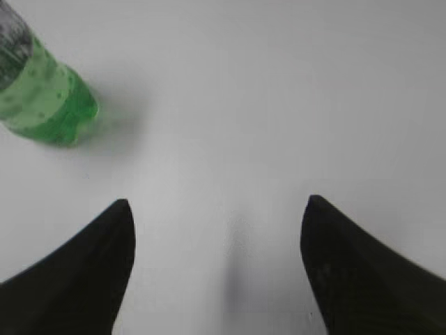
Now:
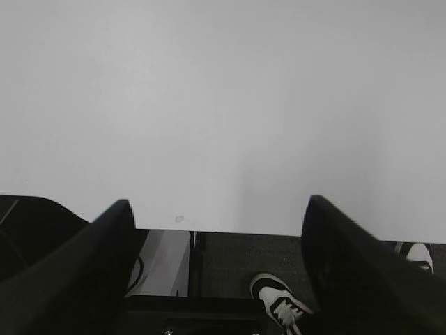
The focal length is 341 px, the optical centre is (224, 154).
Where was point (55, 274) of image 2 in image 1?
on the gripper
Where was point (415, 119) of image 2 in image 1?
out of view
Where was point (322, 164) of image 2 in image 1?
out of view
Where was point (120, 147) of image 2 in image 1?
out of view
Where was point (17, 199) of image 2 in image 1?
out of view
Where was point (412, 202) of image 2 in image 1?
out of view
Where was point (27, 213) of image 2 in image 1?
out of view
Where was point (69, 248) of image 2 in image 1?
on the gripper
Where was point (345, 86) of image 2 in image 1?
out of view
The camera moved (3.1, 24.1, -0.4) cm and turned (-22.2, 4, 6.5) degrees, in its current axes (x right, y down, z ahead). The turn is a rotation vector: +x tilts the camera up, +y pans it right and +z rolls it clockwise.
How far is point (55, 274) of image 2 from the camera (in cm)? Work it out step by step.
In image 1: it moves with the camera, so can't triangulate
Estimated depth ~ 7.4 cm
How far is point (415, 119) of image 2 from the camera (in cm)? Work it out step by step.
In image 1: out of view, so can't triangulate
Estimated depth ~ 28.2 cm
